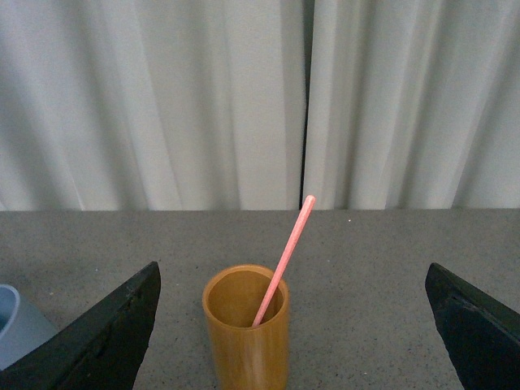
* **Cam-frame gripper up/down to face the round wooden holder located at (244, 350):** down
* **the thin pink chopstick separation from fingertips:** 8 in
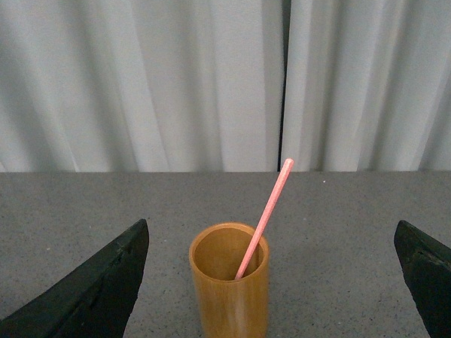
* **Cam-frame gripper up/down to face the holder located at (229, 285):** down
